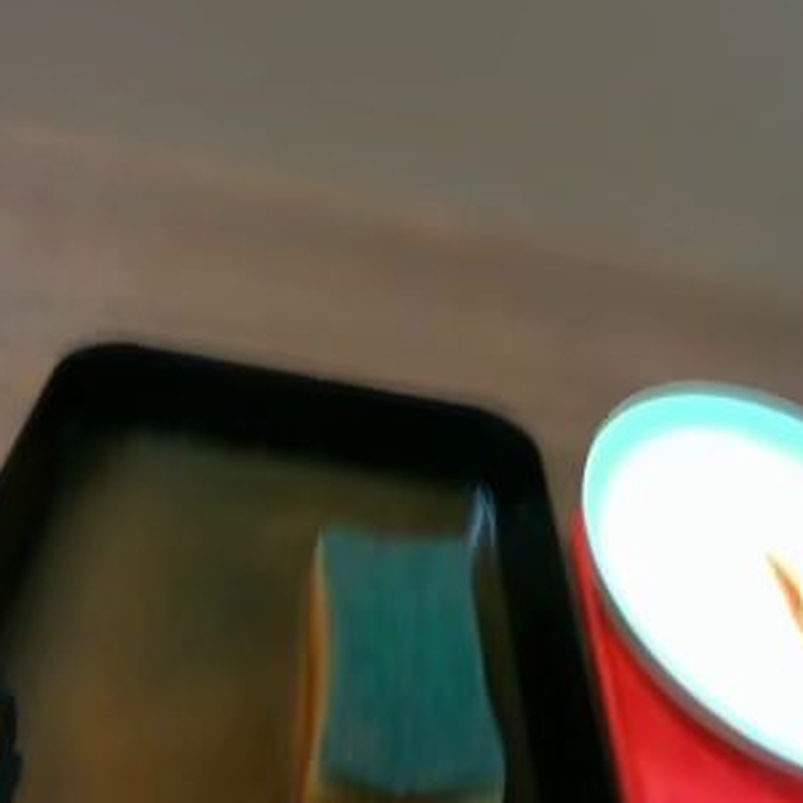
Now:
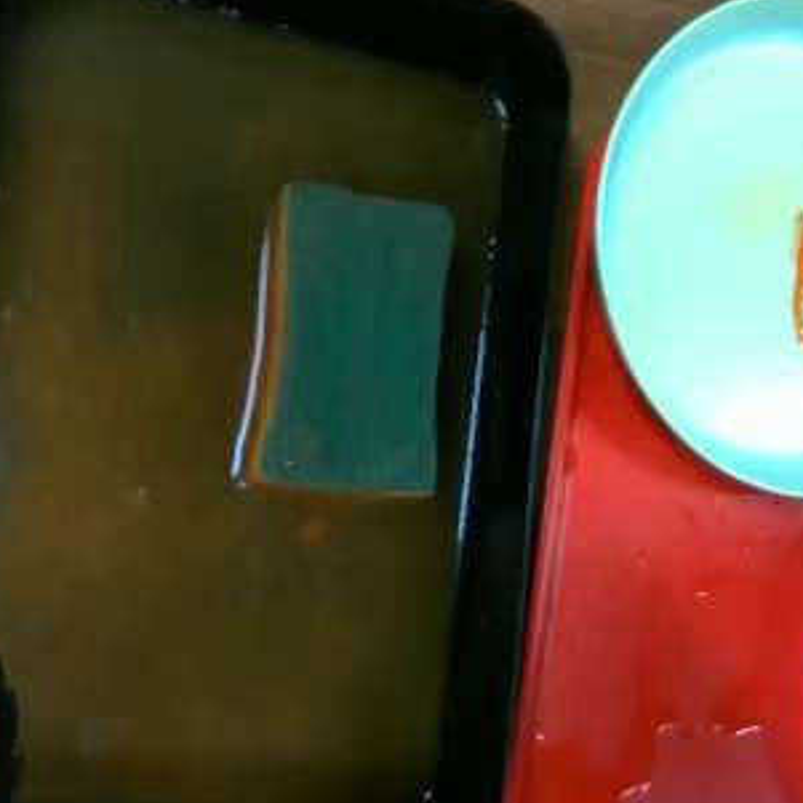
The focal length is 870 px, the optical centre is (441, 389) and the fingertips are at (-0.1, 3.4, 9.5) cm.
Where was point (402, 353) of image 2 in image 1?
[446, 654]
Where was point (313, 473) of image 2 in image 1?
[375, 768]
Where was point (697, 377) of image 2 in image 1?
[739, 684]
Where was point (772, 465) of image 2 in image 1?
out of view
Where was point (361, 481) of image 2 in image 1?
[426, 777]
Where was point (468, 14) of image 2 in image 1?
[444, 417]
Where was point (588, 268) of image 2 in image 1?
[599, 607]
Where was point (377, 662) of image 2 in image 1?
out of view
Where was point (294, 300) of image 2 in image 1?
[337, 616]
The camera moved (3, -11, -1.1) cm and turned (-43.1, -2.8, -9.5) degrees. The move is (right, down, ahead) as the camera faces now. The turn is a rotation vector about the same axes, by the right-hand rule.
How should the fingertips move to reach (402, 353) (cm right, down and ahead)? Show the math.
In image 1: (446, 654)
Lens distortion: small
Without the rotation = (446, 654) rotated by (43.1, 2.8, 9.5) degrees = (505, -34)
Disparity in y = -34 − 353 = -387 px
Pixels from centre = -34 − 389 = -423 px
Depth = (focal length × move down − pixels from centre × move ahead) ÷ disparity = (870 × (-11) − (-423) × (-1.1)) ÷ (-387) = (-9570 − 465.3) ÷ (-387) = -10035.3 ÷ (-387) = 25.9 cm
Right of the camera = (x − centre x) × depth ÷ focal length = (402 − 441) × 25.9 ÷ 870 = -1.2 cm
Down from the camera = (y − centre y) × depth ÷ focal length = (353 − 389) × 25.9 ÷ 870 = -1.1 cm
From the fingertips = (right, down, depth) − fingertips = (-1.2, -1.1, 25.9) − (-0.1, 3.4, 9.5) = (-1.1, -4.5, 16.4) cm
Would closing now pinch that exact spot? no
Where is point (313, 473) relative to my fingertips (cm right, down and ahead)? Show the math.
In image 1: (375, 768)
Lens distortion: small
Without the rotation = (375, 768) rotated by (43.1, 2.8, 9.5) degrees = (416, 70)
Disparity in y = 70 − 473 = -403 px
Pixels from centre = 70 − 389 = -319 px
Depth = (focal length × move down − pixels from centre × move ahead) ÷ disparity = (870 × (-11) − (-319) × (-1.1)) ÷ (-403) = (-9570 − 350.9) ÷ (-403) = -9920.9 ÷ (-403) = 24.6 cm
Right of the camera = (x − centre x) × depth ÷ focal length = (313 − 441) × 24.6 ÷ 870 = -3.6 cm
Down from the camera = (y − centre y) × depth ÷ focal length = (473 − 389) × 24.6 ÷ 870 = 2.4 cm
From the fingertips = (right, down, depth) − fingertips = (-3.6, 2.4, 24.6) − (-0.1, 3.4, 9.5) = (-3.5, -1.0, 15.1) cm
Would closing now pinch that exact spot? no
